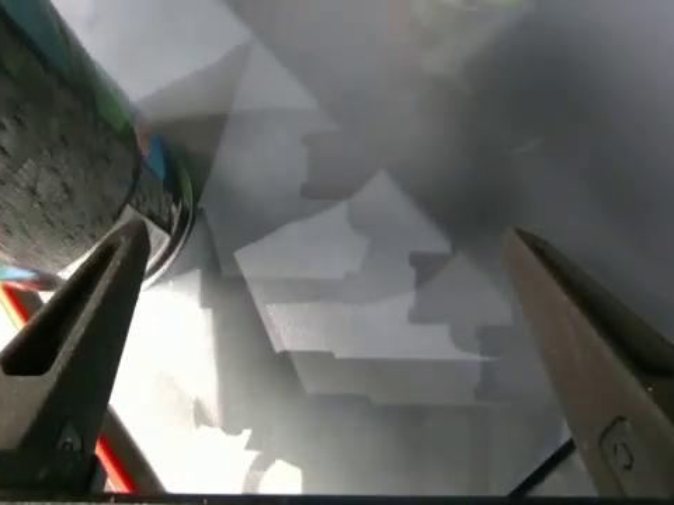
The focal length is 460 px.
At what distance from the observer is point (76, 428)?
7.6cm

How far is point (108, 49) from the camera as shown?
0.182m

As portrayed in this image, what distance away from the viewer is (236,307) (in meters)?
0.157

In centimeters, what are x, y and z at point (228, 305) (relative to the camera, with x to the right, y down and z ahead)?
(-3.9, 1.9, 15.8)

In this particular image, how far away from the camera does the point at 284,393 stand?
15.1 centimetres

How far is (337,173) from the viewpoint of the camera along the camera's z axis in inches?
6.72

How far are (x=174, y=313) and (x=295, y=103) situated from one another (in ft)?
0.303

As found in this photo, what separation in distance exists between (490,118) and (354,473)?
0.443 ft

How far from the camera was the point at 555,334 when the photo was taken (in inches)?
3.97

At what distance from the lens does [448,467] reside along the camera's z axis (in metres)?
0.146

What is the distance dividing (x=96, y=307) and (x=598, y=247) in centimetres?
15.9

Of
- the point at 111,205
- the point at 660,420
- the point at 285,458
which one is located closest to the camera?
the point at 660,420

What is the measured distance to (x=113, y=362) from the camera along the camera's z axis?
0.306ft

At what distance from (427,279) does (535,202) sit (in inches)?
1.91

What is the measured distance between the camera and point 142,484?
146 mm

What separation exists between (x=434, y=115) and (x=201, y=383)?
13.0 centimetres

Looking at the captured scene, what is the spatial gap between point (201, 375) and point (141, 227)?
63 mm

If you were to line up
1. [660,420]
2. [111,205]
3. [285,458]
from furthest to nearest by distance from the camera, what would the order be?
[285,458] > [111,205] > [660,420]

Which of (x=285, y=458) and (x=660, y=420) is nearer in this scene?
(x=660, y=420)

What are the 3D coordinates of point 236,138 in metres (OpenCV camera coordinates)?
(-0.039, -0.044, 0.173)

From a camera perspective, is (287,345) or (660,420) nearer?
(660,420)

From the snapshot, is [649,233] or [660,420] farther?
[649,233]

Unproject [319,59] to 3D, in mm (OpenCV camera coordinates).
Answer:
(-8, -77, 183)
